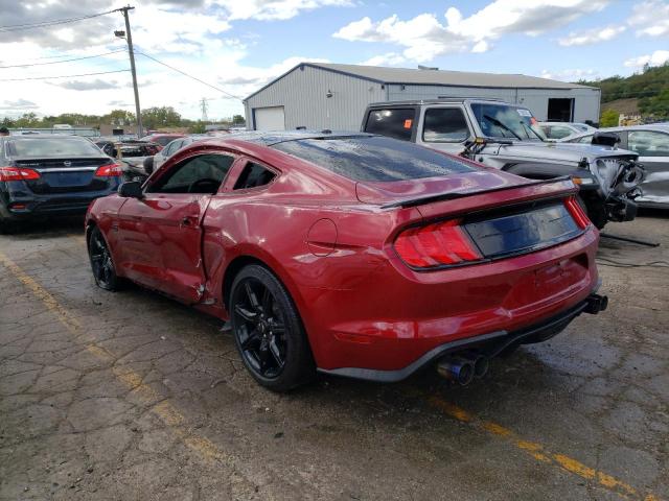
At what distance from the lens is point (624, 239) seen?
701cm

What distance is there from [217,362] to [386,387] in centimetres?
118

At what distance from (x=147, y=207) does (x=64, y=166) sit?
5086 millimetres

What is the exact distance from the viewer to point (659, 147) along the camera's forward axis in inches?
340

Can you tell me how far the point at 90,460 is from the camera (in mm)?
2662

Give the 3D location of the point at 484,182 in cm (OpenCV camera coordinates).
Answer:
(85, -39, 312)

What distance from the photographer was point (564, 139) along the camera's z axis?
372 inches

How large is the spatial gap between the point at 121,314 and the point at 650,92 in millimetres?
78168

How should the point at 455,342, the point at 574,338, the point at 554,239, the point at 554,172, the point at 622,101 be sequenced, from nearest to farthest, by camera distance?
the point at 455,342
the point at 554,239
the point at 574,338
the point at 554,172
the point at 622,101

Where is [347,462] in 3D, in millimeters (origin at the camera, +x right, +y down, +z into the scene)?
(62, 1008, 2602)

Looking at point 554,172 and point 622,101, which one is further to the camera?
point 622,101

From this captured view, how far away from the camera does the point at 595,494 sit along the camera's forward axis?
2328 millimetres

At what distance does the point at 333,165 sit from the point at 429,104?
510 cm

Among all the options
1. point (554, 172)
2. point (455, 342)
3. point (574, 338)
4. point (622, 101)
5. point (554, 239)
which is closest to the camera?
point (455, 342)

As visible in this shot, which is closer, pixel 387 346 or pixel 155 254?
pixel 387 346

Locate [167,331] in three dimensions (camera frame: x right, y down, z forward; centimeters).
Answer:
(-133, 64, 436)

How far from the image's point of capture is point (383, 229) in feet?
8.22

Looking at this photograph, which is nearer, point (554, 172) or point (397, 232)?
point (397, 232)

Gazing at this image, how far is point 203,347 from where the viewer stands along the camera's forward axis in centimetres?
402

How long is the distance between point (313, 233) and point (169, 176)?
1957 mm

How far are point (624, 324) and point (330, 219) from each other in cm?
287

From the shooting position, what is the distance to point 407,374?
254cm

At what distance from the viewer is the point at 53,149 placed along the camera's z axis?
894 cm
